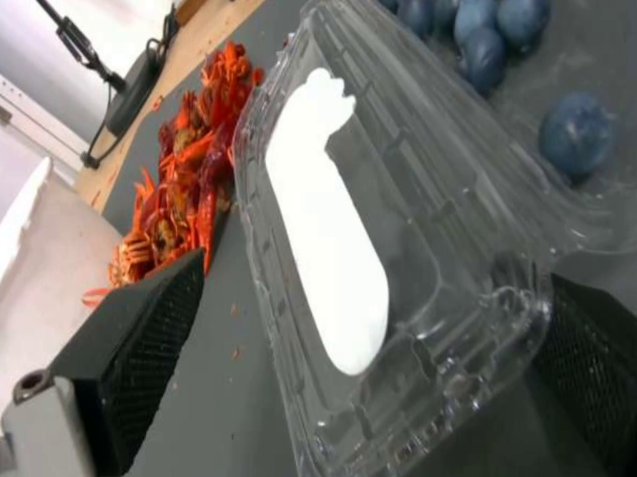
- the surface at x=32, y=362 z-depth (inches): 10.2
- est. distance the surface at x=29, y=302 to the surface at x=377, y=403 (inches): 10.8
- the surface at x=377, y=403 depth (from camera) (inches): 4.5
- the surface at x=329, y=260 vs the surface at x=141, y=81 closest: surface at x=329, y=260
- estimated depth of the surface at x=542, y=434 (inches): 3.8
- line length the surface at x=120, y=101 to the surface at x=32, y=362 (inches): 18.6
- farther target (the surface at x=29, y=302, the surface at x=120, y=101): surface at x=120, y=101
